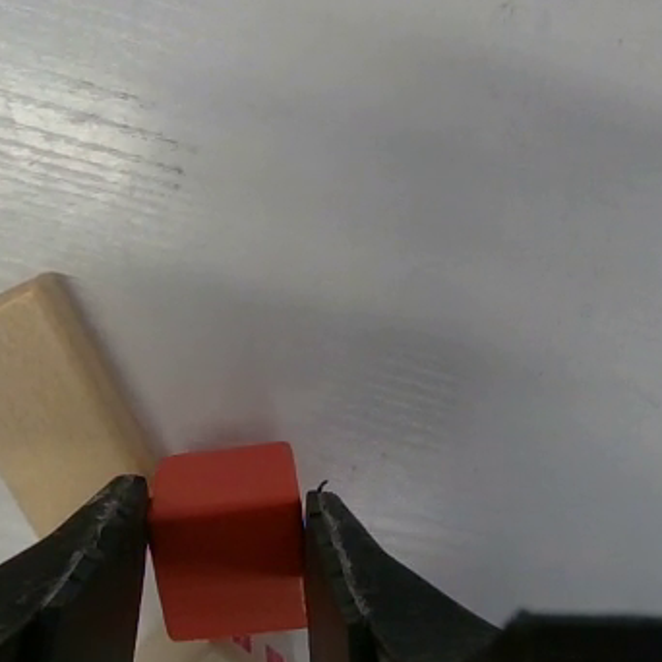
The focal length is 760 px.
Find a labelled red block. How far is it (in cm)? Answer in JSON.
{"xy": [227, 506], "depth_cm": 14.5}
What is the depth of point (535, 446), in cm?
18.6
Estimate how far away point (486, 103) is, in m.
0.161
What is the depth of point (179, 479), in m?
0.156
